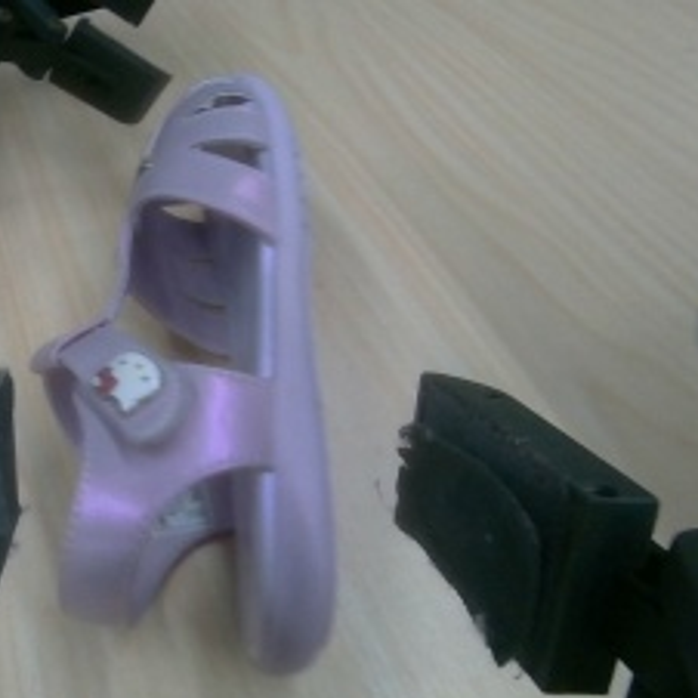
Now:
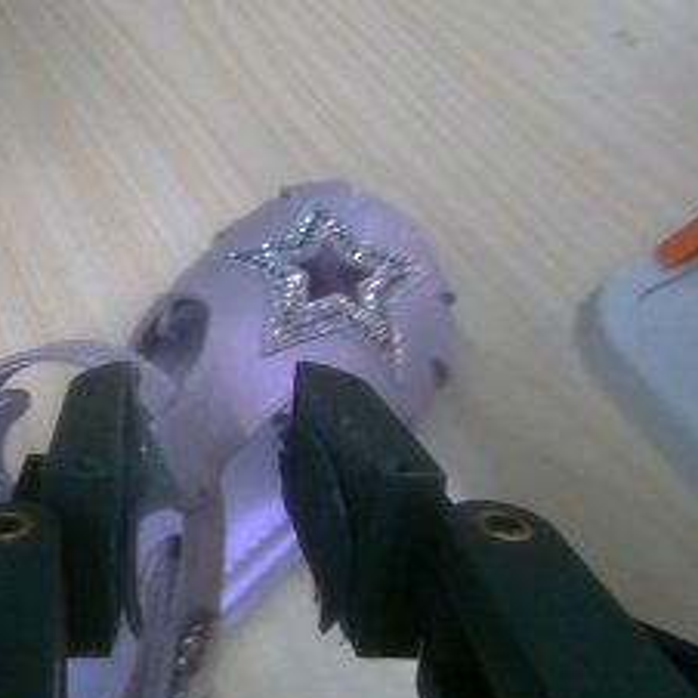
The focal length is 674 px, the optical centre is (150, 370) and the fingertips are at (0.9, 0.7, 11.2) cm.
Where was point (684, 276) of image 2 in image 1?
out of view
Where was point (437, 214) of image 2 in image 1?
[564, 231]
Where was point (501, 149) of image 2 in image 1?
[626, 181]
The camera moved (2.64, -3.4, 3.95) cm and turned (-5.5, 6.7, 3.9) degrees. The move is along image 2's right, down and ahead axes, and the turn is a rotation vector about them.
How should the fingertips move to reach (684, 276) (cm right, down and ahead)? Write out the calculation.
Match in image 1: out of view, so can't triangulate
Depth ≈ 18.7 cm
Right of the camera ≈ 15.0 cm
Down from the camera ≈ -2.6 cm
From the fingertips = (right, down, depth) − fingertips = (15.0, -2.6, 18.7) − (0.9, 0.7, 11.2) = (14.1, -3.3, 7.5) cm
Is that point where the fingertips would close? no
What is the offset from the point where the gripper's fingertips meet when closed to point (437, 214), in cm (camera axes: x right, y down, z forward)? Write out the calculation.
Match in image 1: (564, 231)
Lens distortion: small
Corrected for the turn = (564, 231) rotated by (5.5, -6.7, -3.9) degrees = (459, 148)
Parallax in y = 148 − 214 = -66 px
Pixels from centre = 148 − 370 = -222 px
Depth = (focal length × move down − pixels from centre × move ahead) / parallax = (674 × (-3.4) − (-222) × 3.95) / (-66) = (-2291.6 − (-876.9)) / (-66) = -1414.7 / (-66) = 21.4 cm
Right of the camera = (x − centre x) × depth / focal length = (437 − 150) × 21.4 / 674 = 9.1 cm
Down from the camera = (y − centre y) × depth / focal length = (214 − 370) × 21.4 / 674 = -5.0 cm
From the fingertips = (right, down, depth) − fingertips = (9.1, -5.0, 21.4) − (0.9, 0.7, 11.2) = (8.2, -5.7, 10.2) cm
Is that point where the fingertips would close? no
